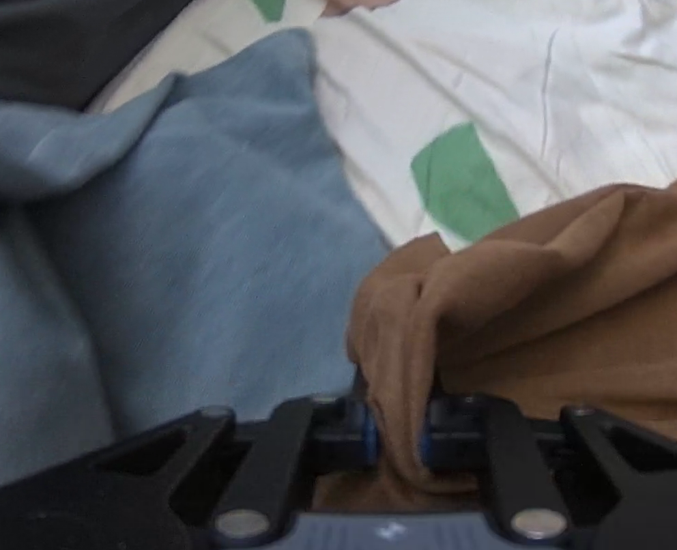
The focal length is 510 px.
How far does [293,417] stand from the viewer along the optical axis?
3.68 inches

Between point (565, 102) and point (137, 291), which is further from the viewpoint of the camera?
point (565, 102)

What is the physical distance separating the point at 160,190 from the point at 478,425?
5.66 inches

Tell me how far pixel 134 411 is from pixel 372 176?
15.5cm

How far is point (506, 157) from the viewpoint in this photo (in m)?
0.247

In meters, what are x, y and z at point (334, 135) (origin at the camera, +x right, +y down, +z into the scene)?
(-0.003, -0.073, 0.258)

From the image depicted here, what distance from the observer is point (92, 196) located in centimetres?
16.9

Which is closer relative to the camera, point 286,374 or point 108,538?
point 108,538

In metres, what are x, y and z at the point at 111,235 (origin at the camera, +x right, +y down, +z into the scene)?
(-0.084, -0.013, 0.173)

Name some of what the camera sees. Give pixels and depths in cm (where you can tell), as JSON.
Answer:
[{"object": "cream sheet", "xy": [533, 61], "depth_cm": 26.4}, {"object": "brown T-shirt", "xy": [635, 294]}]

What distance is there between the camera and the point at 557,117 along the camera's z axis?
25.4cm

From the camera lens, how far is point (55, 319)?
5.30 inches

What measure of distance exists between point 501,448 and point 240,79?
0.740 feet

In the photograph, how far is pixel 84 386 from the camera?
5.57 inches

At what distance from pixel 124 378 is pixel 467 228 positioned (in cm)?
16.7

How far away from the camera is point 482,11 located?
0.910ft

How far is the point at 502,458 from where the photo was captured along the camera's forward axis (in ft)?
0.244

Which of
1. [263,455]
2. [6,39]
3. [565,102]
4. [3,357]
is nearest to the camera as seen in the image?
[263,455]
